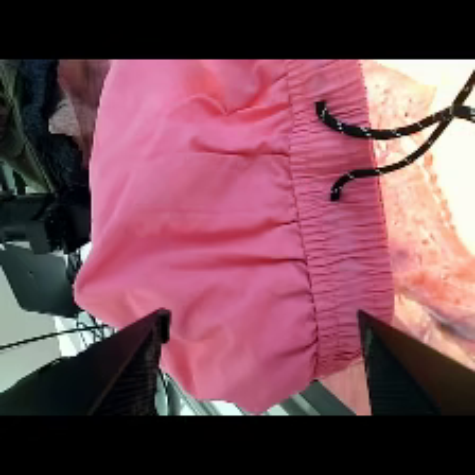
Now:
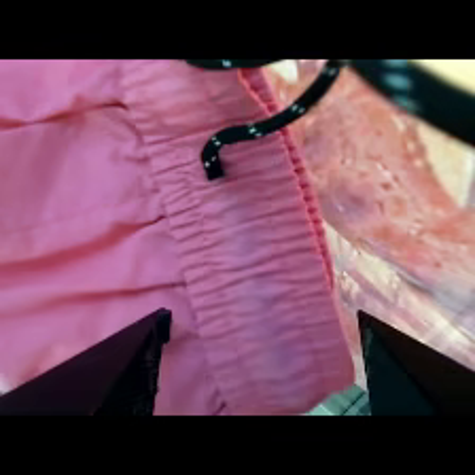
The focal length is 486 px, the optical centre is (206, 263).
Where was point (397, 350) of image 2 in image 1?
on the gripper
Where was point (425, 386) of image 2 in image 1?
on the gripper
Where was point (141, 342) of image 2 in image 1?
on the gripper
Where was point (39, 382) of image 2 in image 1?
on the gripper
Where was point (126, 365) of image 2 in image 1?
on the gripper
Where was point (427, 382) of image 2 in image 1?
on the gripper
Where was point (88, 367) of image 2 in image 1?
on the gripper
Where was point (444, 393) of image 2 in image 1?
on the gripper
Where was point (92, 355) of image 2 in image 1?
on the gripper
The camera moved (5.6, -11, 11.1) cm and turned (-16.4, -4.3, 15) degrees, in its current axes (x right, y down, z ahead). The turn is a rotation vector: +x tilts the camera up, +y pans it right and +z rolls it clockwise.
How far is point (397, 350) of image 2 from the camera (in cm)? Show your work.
In image 1: it moves with the camera, so can't triangulate
Depth by eye ~ 13.1 cm
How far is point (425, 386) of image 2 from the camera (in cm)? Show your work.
In image 1: it moves with the camera, so can't triangulate
Depth by eye ~ 11.4 cm
